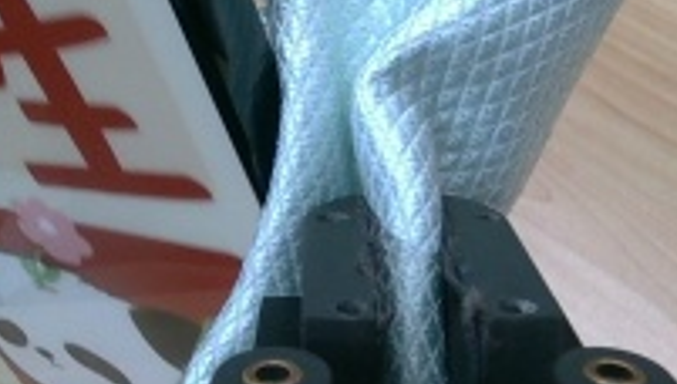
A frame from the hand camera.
What's the depth of the spot at pixel (587, 277) in this frame? Give it in inches. Digits only.
Answer:
11.0
What's the depth of the spot at pixel (311, 298) in this frame? Give it in inches. Digits only.
Answer:
3.1
What's the depth of the spot at pixel (533, 308) in this frame? Give it in inches. Digits only.
Answer:
3.0
What's the depth of the spot at pixel (112, 28) in this frame? Give it in inches. Digits only.
Answer:
4.2
